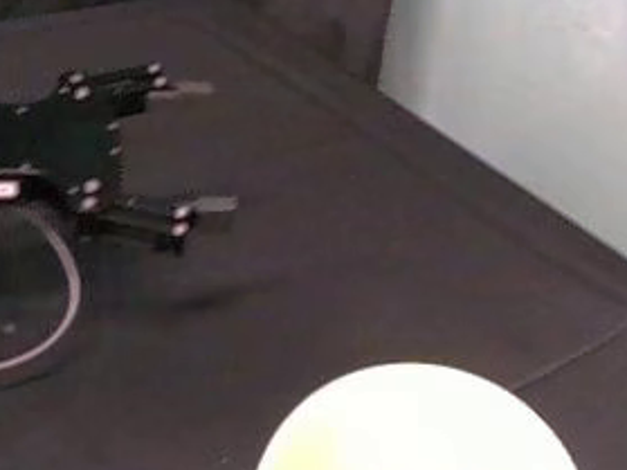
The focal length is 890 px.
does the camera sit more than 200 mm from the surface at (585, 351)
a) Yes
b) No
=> a
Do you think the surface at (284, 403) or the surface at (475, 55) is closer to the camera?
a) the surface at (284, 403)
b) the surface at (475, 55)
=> a
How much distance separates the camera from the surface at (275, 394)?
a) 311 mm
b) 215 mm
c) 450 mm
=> c
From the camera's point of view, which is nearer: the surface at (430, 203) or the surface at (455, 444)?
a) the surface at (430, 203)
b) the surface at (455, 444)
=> b
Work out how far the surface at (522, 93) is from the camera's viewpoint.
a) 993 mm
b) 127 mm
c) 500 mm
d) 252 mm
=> a
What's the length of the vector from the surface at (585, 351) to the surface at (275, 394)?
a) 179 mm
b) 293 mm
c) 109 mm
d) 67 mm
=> a
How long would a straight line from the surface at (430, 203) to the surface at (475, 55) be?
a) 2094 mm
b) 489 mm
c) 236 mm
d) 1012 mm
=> b
